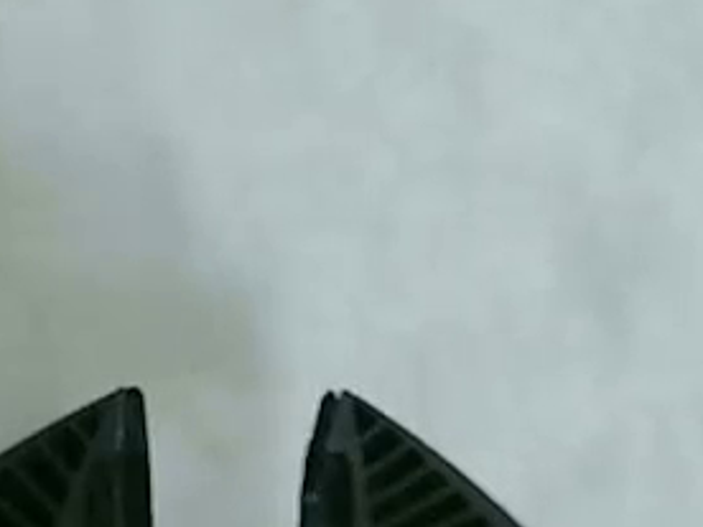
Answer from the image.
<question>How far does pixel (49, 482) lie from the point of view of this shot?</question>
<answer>0.108 m</answer>
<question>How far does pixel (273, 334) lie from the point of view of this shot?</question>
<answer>0.137 m</answer>
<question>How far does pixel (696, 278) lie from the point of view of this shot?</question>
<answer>0.140 m</answer>
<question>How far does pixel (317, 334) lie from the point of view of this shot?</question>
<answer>0.137 m</answer>
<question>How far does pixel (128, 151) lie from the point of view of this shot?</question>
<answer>0.131 m</answer>
